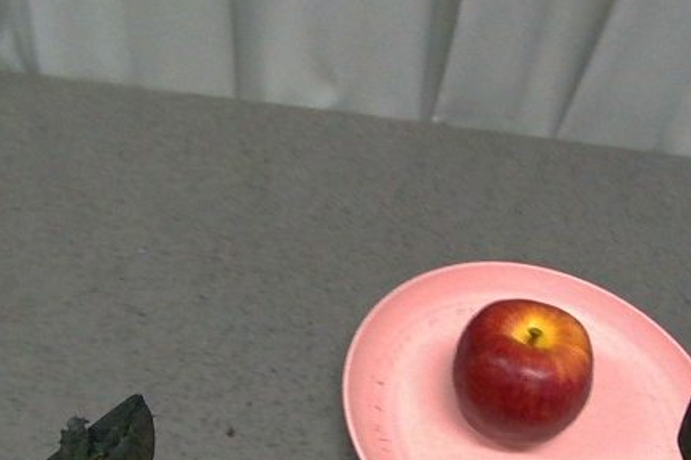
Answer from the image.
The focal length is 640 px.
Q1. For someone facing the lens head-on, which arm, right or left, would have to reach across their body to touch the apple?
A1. Right

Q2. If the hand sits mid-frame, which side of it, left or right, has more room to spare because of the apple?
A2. Left

